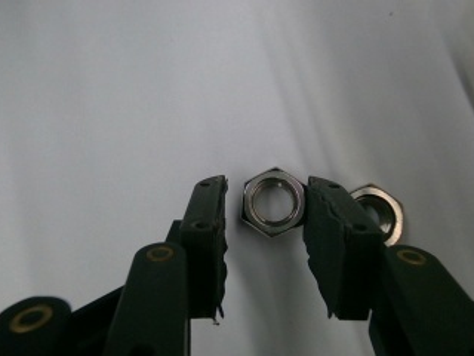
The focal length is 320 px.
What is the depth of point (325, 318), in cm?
11.0
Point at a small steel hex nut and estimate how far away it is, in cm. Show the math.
Location: (274, 178)
Opposite edges: (273, 168), (273, 236)
Size in pixels = 236 - 168 = 68 px
Actual size ≈ 2.4 cm
Distance from the camera = focal length · actual size / size in pixels = 320 · 2.4 / 68 = 11.3 cm
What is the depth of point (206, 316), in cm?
7.3
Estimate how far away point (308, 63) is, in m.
0.12
